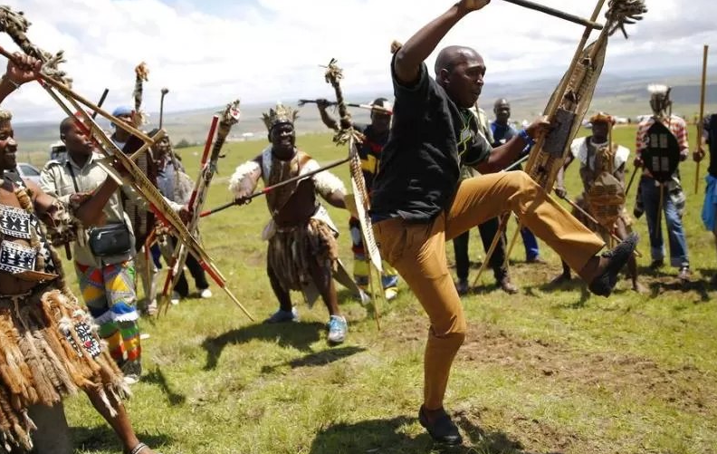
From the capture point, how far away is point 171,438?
4.43m

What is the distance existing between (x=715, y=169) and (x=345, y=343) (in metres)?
5.15

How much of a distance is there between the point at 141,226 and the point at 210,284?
3422mm

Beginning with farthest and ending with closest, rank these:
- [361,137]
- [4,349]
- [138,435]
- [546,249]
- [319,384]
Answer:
[546,249] > [361,137] > [319,384] > [138,435] > [4,349]

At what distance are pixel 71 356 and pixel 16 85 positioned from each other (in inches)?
66.3

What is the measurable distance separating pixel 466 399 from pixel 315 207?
2.91m

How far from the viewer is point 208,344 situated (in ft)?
21.3

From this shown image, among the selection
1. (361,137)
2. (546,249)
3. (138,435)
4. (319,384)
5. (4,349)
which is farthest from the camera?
(546,249)

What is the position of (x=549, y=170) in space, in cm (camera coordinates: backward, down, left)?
(-433, -41, -137)

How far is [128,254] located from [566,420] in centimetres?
392

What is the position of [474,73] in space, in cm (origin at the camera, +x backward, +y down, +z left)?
(-375, -97, -73)

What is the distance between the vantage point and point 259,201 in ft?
71.8

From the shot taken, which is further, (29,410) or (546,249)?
(546,249)

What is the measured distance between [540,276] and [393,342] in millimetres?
3264

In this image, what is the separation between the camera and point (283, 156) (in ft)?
21.2

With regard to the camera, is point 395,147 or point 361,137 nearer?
point 395,147

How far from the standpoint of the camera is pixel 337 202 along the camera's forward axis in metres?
6.58

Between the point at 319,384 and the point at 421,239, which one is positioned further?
the point at 319,384

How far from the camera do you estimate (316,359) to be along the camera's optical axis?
594cm

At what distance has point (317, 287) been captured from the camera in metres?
6.72

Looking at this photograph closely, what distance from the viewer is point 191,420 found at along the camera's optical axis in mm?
4711

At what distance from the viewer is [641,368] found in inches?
204

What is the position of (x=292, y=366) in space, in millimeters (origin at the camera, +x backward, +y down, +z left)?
(-5789, 1369, 647)
